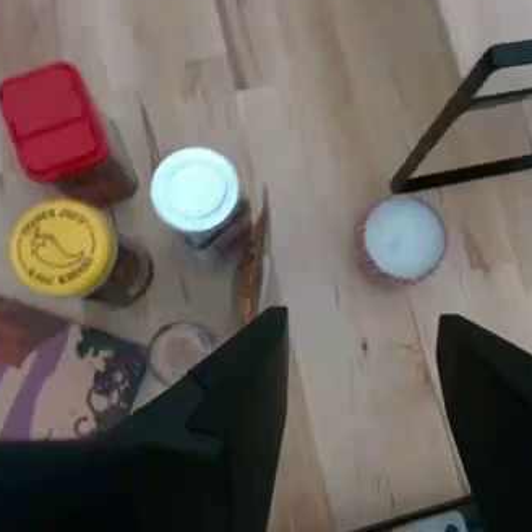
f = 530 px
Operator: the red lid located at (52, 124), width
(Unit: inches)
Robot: Approximately 1.8 in.
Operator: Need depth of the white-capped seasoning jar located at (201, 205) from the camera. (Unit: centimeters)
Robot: 26.6 cm, roughly.
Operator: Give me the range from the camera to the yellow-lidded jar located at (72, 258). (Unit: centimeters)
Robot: Around 25.4 cm.
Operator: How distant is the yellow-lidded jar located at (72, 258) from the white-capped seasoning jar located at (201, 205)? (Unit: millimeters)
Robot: About 67 mm apart.
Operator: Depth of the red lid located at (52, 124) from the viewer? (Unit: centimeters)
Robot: Close to 29.3 cm.
